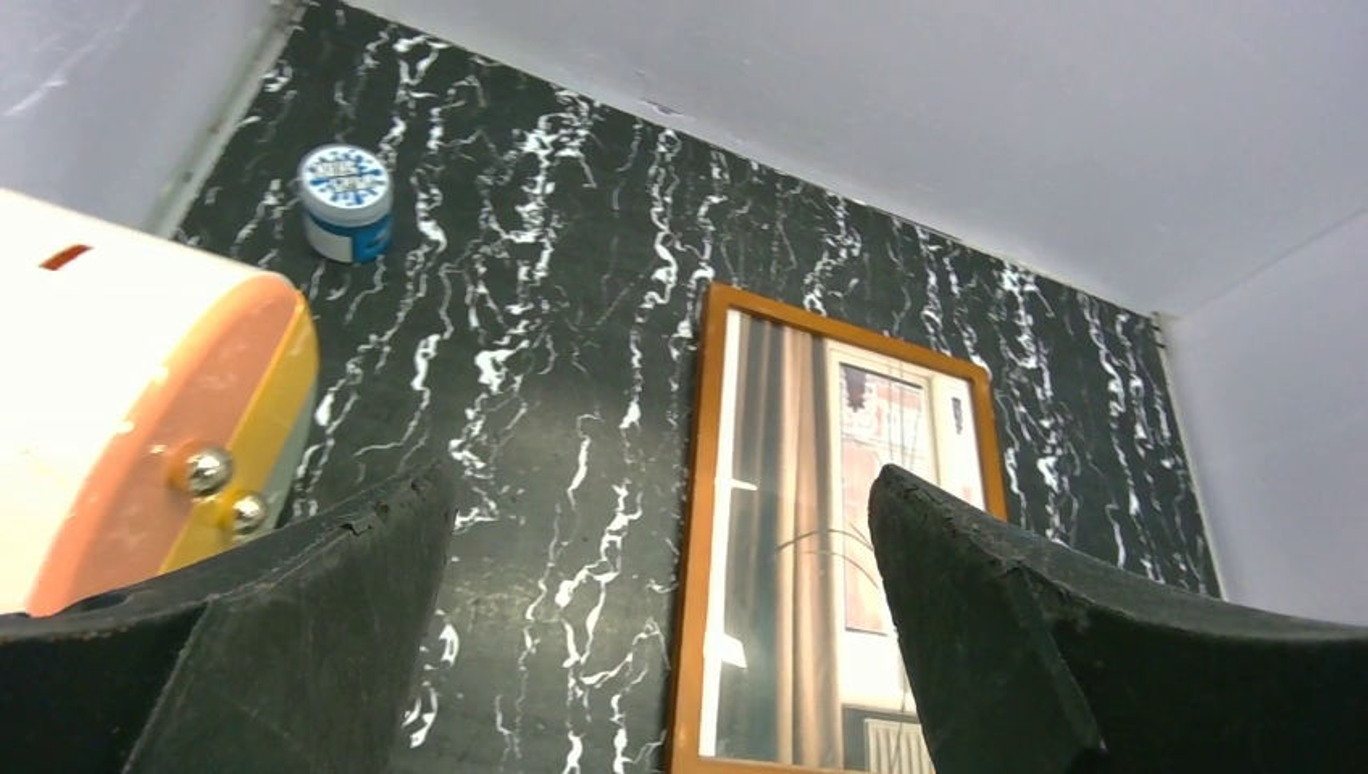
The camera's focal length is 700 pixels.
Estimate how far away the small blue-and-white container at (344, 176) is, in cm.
53.2
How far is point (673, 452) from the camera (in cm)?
60.9
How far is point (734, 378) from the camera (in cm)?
65.4
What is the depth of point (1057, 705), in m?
0.078
